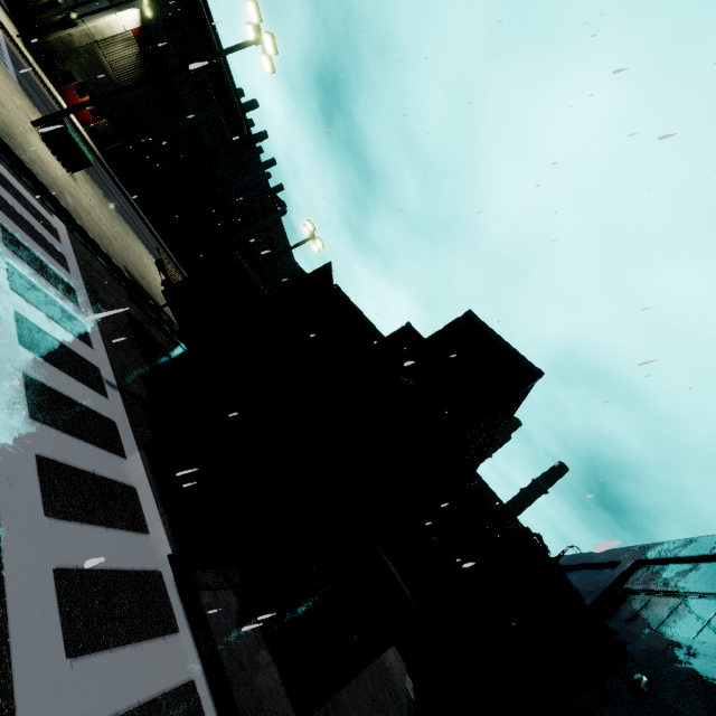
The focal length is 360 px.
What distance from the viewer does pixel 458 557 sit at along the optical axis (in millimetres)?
23453

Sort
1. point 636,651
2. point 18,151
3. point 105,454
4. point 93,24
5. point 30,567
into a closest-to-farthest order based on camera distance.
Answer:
1. point 30,567
2. point 105,454
3. point 636,651
4. point 18,151
5. point 93,24

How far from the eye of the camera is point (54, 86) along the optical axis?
29.9 metres

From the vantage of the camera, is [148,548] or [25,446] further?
[148,548]

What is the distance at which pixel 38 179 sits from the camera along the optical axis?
1002cm

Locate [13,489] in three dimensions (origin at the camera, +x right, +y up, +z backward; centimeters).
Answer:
(-354, -135, -368)

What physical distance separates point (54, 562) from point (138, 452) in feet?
10.4

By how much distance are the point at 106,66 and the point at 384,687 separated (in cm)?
4676

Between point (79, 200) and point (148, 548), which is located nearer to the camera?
point (148, 548)

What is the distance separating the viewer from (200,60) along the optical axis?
14.9 m

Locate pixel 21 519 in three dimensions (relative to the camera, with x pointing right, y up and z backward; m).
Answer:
(-3.34, -1.61, -3.56)

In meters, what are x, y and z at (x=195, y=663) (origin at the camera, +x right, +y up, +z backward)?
(-2.12, -3.98, -4.66)

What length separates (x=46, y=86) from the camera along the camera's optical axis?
26500mm

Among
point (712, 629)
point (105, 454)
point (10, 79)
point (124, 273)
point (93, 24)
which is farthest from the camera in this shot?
point (93, 24)

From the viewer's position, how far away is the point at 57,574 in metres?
3.57

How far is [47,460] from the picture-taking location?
436 centimetres

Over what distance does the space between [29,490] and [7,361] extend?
1983 mm

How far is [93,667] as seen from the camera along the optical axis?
11.0 feet

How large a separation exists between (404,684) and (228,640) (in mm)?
16284

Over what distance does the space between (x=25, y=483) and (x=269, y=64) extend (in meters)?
19.0

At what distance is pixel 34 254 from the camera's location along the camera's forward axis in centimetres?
752

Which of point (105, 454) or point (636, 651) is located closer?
point (105, 454)

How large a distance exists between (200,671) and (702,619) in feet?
36.9
